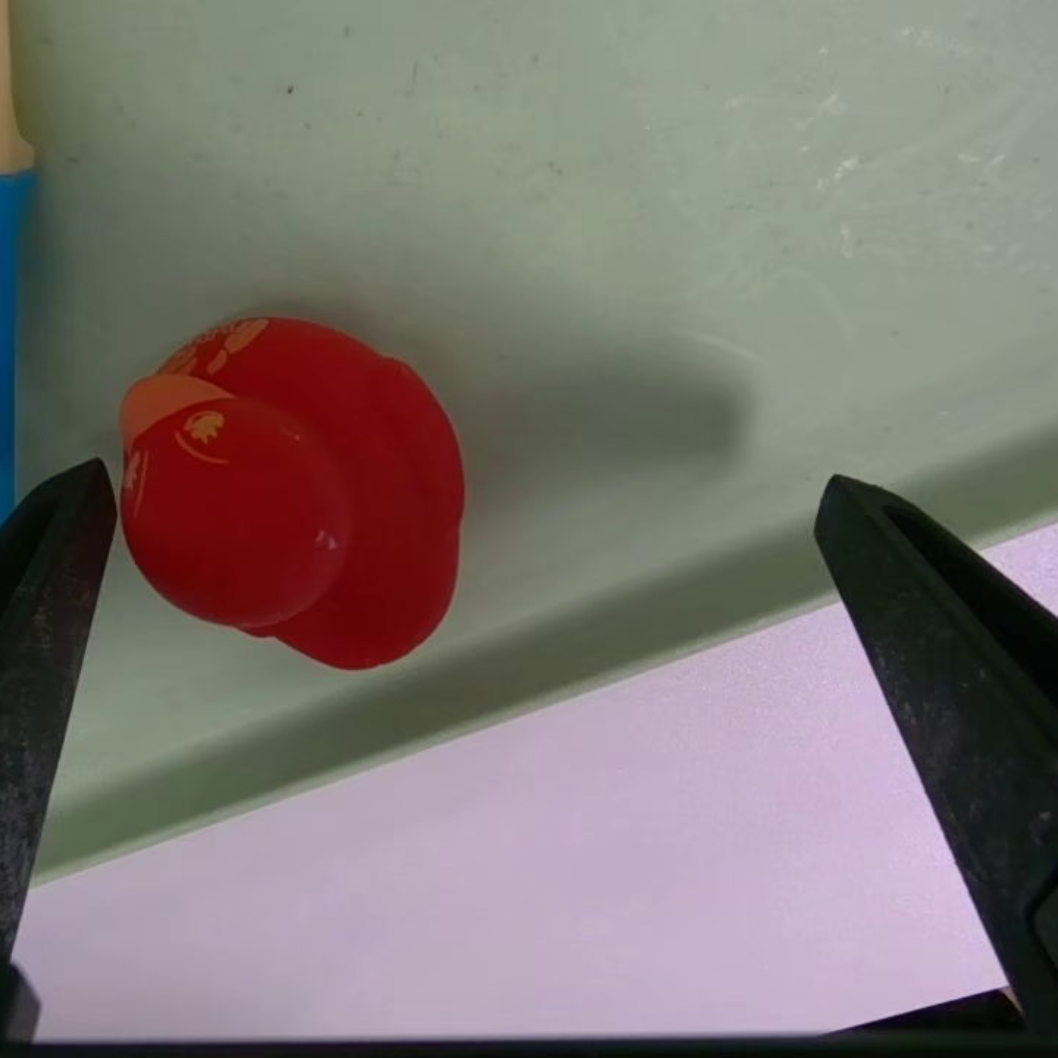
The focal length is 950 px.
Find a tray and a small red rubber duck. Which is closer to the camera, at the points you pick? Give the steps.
Tray: at (756, 244), depth ≈ 12.8 cm
Small red rubber duck: at (293, 487), depth ≈ 10.4 cm
Compare the depths: 10.4 < 12.8
Answer: small red rubber duck
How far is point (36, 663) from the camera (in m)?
0.094
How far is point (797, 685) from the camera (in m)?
0.169
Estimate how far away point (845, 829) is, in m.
0.188
